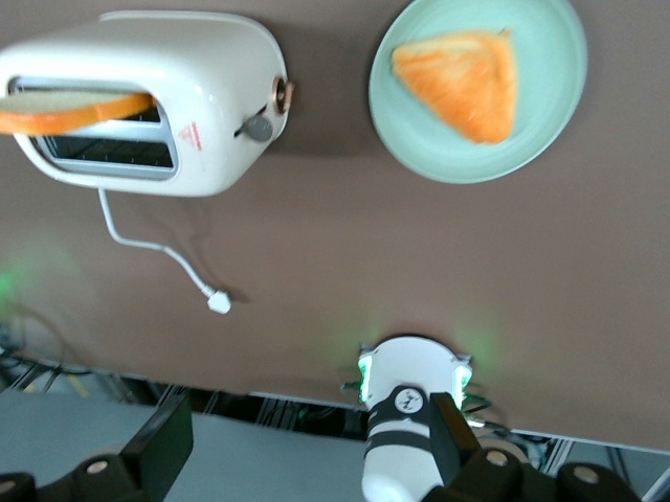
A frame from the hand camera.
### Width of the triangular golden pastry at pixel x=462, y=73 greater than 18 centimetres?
No

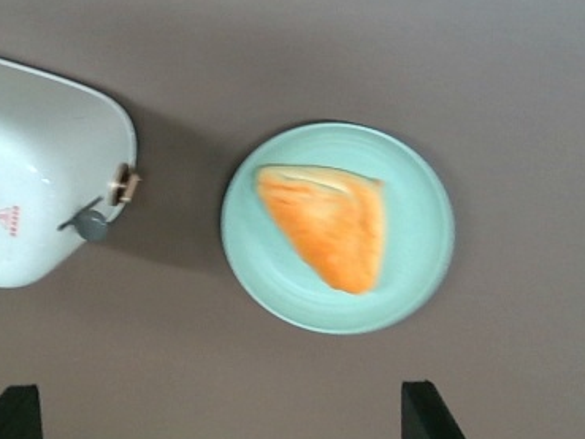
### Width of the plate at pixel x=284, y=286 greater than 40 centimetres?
No

